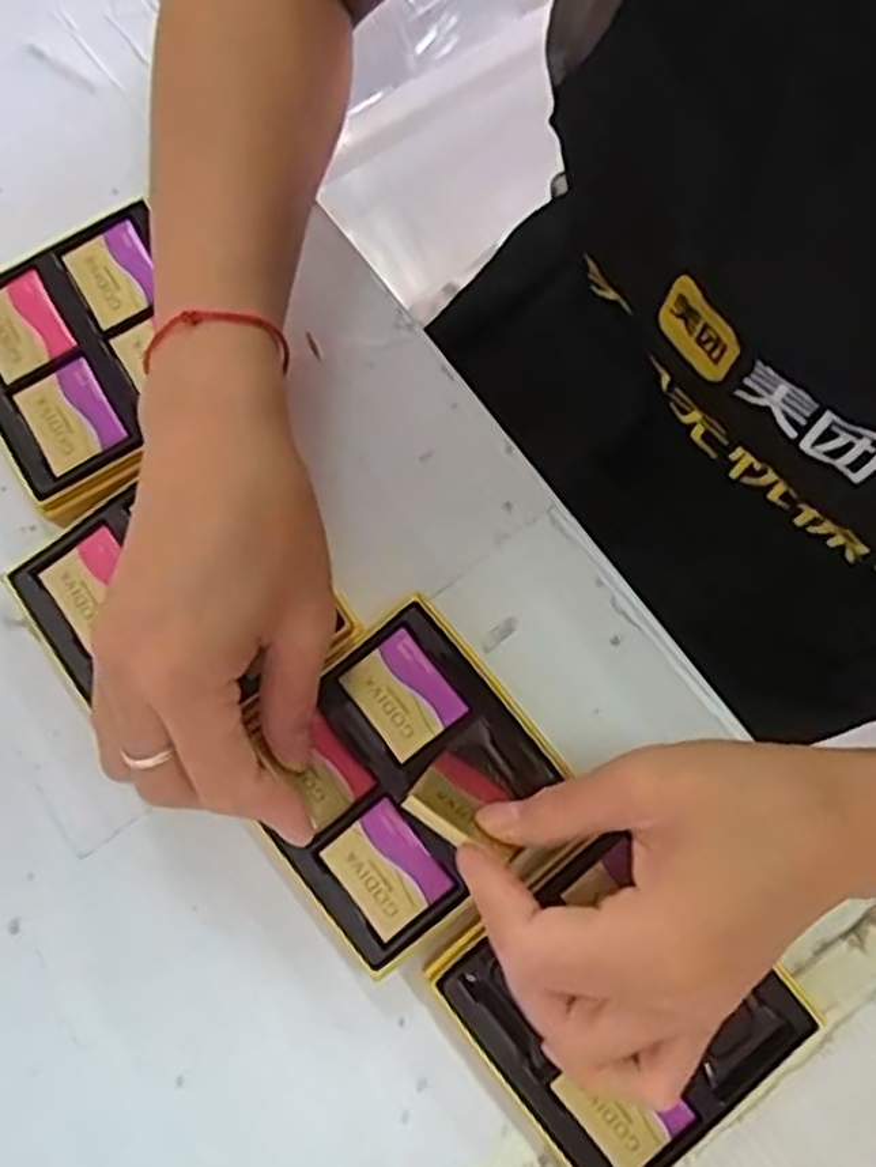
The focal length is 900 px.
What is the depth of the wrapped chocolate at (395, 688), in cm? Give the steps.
Edges: (369, 653), (435, 738)
True size ~ 3.8 cm
Apparent size = sqrt((435 - 369)**2 + (738 - 653)**2) = 108 px
Depth = focal length * true size / apparent size = 900 * 3.8 / 108 = 31.7 cm
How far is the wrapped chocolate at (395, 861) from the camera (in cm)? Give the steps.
Edges: (350, 826), (420, 913)
True size ~ 3.9 cm
Apparent size = sqrt((420 - 350)**2 + (913 - 826)**2) = 112 px
Depth = focal length * true size / apparent size = 900 * 3.9 / 112 = 31.3 cm
